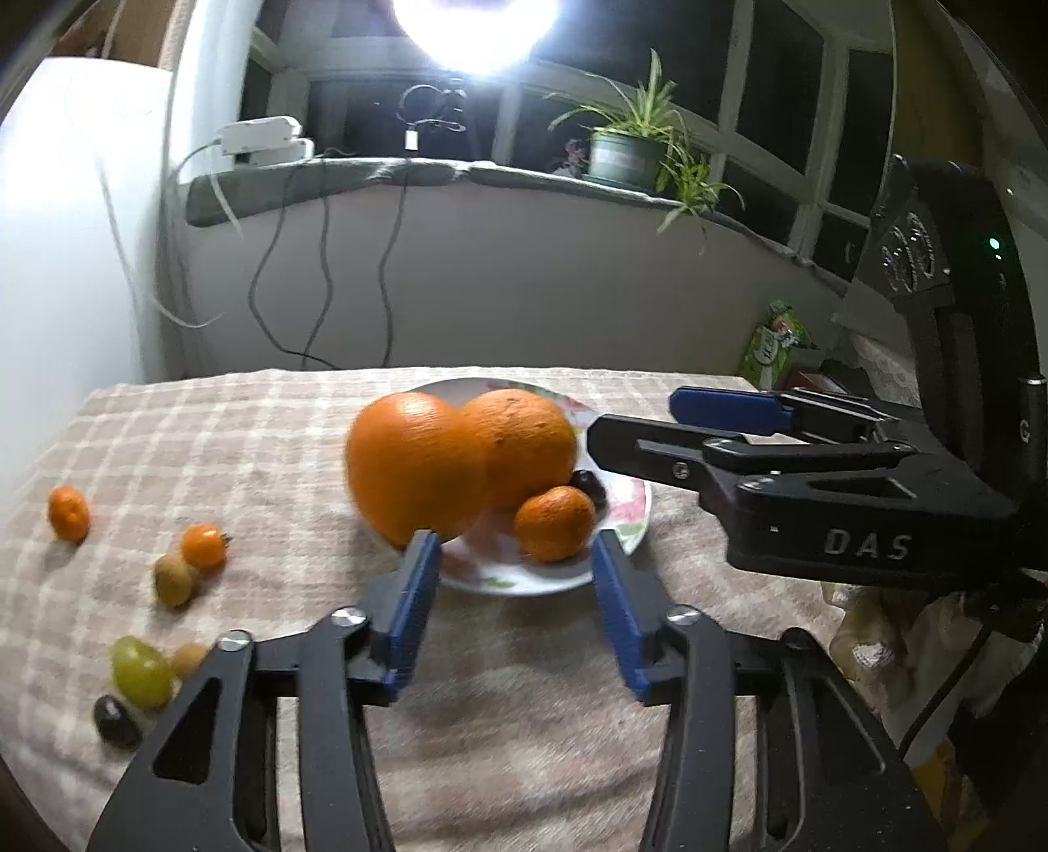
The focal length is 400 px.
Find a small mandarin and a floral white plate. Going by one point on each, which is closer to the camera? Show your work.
Small mandarin: at (555, 523), depth ≈ 18.2 cm
Floral white plate: at (629, 525), depth ≈ 20.9 cm
Comparison: 18.2 < 20.9
Closer: small mandarin
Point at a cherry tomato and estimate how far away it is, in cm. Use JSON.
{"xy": [205, 546], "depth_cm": 16.2}
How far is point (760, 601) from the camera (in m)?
0.202
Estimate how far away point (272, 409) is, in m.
0.282
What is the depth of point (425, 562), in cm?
10.3
